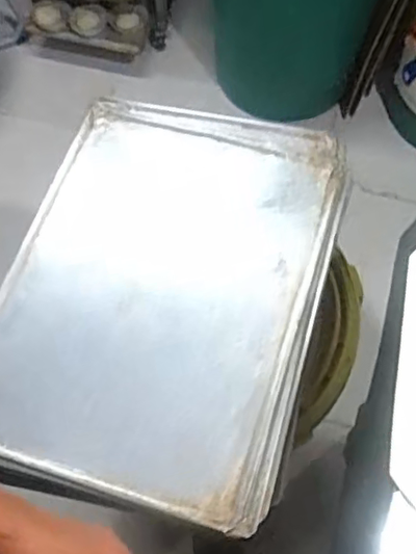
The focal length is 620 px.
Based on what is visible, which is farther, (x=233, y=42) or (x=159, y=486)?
(x=233, y=42)

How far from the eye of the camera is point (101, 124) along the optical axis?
823 mm

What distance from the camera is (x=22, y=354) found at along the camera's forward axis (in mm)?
674

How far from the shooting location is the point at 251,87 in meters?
1.665

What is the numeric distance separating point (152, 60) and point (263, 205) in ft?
3.814

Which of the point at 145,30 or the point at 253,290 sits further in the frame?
the point at 145,30

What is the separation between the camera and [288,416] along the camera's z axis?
0.640 meters

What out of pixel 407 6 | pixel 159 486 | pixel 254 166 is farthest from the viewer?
pixel 407 6

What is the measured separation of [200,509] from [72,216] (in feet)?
1.269

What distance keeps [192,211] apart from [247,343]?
0.617 feet

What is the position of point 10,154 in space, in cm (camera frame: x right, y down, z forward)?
(-51.5, -31.0, 163.3)

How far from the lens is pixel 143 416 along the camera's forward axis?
0.641 metres

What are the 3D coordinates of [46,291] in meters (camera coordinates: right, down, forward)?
(-0.189, 0.020, 0.714)

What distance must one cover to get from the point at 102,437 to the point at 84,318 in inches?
5.64

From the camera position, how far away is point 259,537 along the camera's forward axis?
117.8 centimetres

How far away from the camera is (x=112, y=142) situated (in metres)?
0.814

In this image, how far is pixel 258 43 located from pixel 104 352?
110.7 cm

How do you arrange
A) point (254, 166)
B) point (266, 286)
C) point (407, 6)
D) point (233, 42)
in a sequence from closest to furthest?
point (266, 286) → point (254, 166) → point (407, 6) → point (233, 42)

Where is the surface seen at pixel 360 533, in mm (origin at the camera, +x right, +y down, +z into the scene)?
(118, 201, 462)

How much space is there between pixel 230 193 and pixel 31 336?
292 mm

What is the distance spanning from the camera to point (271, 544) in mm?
1172

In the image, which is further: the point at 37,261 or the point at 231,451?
the point at 37,261

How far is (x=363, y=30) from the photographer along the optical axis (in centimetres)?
150.0
